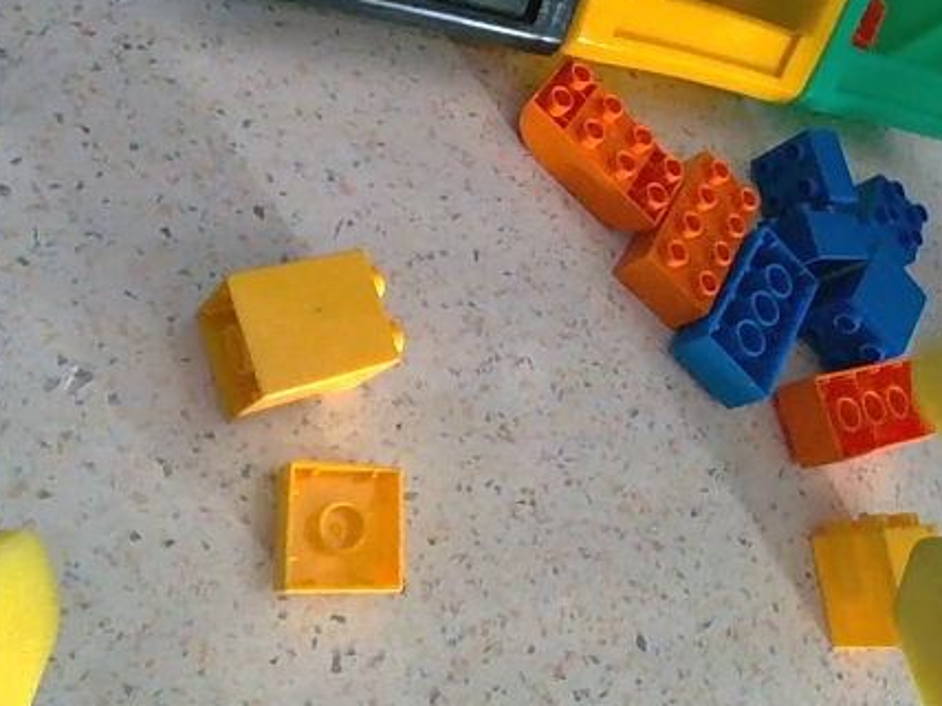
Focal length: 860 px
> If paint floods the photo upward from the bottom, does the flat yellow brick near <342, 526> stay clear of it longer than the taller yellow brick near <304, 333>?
No
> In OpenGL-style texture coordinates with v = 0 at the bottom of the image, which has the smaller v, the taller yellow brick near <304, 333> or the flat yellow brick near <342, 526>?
The flat yellow brick
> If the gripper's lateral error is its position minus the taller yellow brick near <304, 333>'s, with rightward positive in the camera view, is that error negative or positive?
Positive
